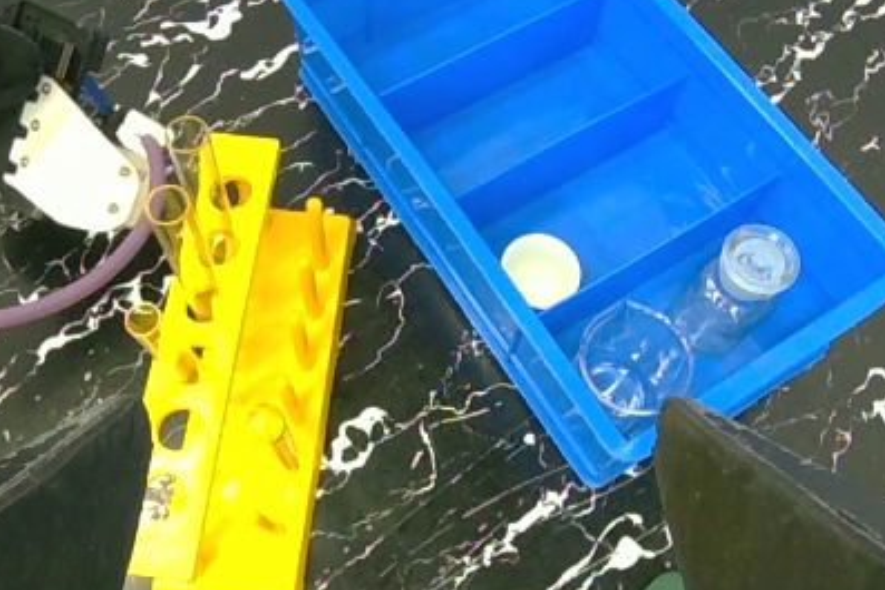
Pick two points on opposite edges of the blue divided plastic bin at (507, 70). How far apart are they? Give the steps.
Actual size ~ 20.6 cm
Opposite edges: (428, 255), (722, 49)
Apparent size = sqrt((722 - 428)**2 + (255 - 49)**2) = 359 px
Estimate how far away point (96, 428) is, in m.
0.125
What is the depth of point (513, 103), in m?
0.582
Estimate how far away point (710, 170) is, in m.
0.549
